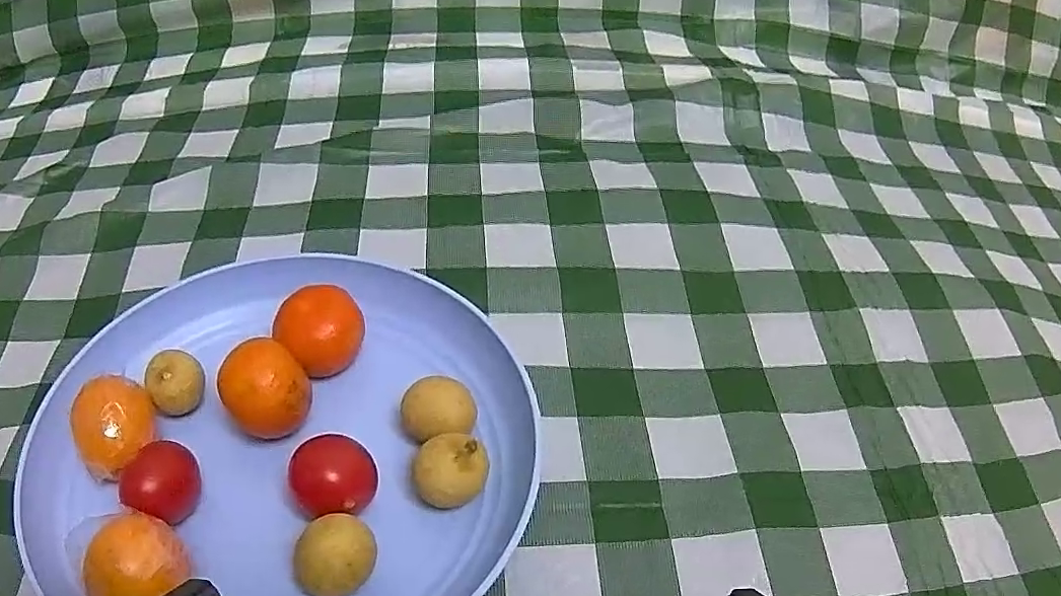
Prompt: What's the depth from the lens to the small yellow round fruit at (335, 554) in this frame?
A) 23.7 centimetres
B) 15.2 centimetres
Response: A

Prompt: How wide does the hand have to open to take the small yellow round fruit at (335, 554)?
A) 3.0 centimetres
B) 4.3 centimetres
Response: A

